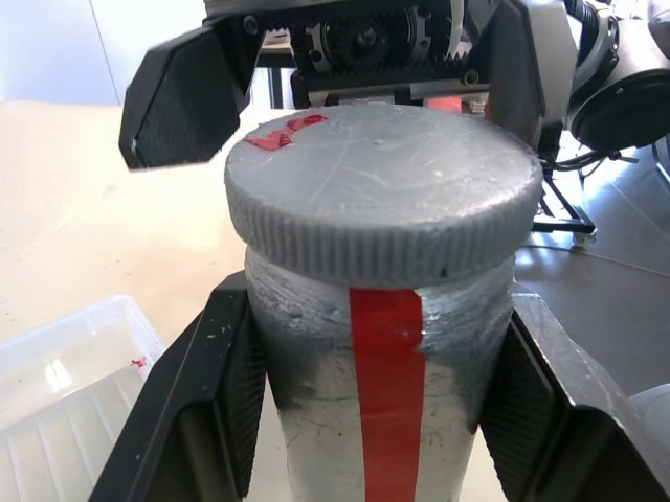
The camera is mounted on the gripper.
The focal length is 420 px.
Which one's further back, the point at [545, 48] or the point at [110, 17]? point at [110, 17]
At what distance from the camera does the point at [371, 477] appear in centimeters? 7.6
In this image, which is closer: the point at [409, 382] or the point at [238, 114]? point at [409, 382]
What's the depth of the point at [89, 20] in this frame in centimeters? 81.1
